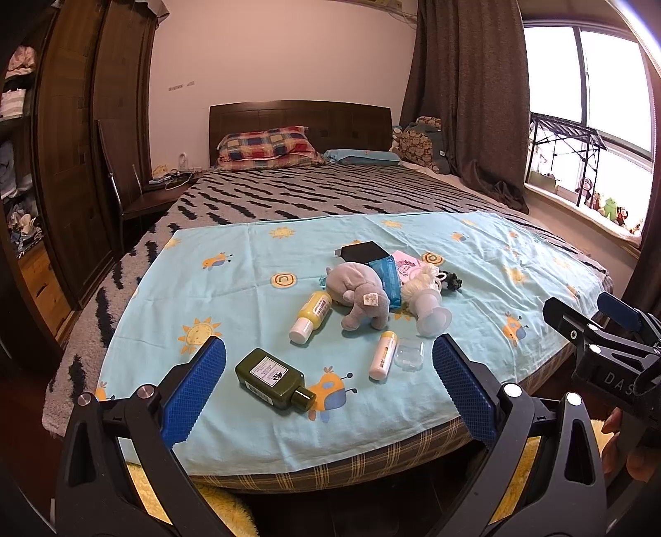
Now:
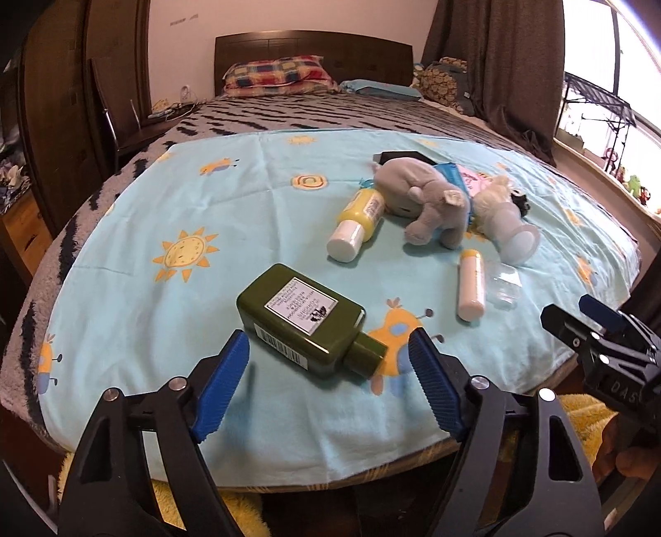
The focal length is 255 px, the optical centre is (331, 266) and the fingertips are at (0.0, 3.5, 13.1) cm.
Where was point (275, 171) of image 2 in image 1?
[260, 269]
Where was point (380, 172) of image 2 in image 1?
[330, 277]
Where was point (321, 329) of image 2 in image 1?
[278, 384]
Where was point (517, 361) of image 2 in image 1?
[417, 406]
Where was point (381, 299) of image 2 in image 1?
[320, 367]
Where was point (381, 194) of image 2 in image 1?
[328, 294]
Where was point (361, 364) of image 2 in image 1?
[301, 403]
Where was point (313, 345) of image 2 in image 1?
[273, 391]
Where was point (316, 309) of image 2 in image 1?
[276, 374]
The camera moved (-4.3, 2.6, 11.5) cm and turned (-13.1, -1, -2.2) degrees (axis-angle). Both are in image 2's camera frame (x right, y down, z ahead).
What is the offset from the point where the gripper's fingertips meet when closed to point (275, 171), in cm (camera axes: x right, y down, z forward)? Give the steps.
Match in image 1: (260, 269)
Lens distortion: too large to triangulate
Depth ≈ 31.8 cm
Right of the camera ≈ -7.4 cm
Down from the camera ≈ -12.7 cm
Offset = (right, down, depth) - fingertips = (-7.4, -12.7, 31.8) - (0.0, 3.5, 13.1) = (-7.4, -16.2, 18.7) cm
Would the fingertips close on that exact spot? no
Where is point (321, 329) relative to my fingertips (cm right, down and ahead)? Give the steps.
Match in image 1: (278, 384)
Lens distortion: too large to triangulate
Depth ≈ 11.9 cm
Right of the camera = (x - centre x) × depth / focal length = (321 - 331) × 11.9 / 255 = -0.5 cm
Down from the camera = (y - centre y) × depth / focal length = (329 - 266) × 11.9 / 255 = 2.9 cm
Offset = (right, down, depth) - fingertips = (-0.5, 2.9, 11.9) - (0.0, 3.5, 13.1) = (-0.5, -0.6, -1.2) cm
Would the fingertips close on that exact spot? yes
